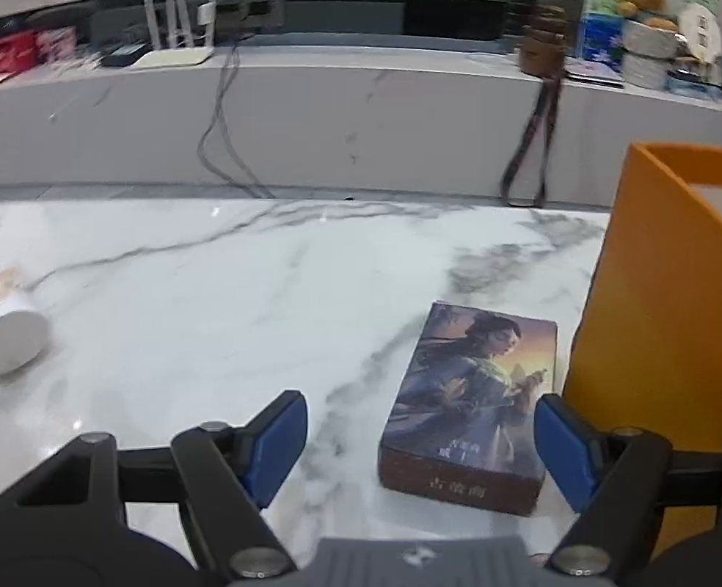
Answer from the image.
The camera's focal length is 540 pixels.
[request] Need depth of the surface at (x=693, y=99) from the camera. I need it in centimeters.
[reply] About 109.9cm from the camera.
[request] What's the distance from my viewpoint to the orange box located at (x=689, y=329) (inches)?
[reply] Its depth is about 4.8in.
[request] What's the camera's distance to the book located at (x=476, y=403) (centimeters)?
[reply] Roughly 19.1cm from the viewpoint.
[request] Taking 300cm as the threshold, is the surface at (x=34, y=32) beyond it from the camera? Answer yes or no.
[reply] No
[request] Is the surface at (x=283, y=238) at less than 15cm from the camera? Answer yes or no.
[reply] No
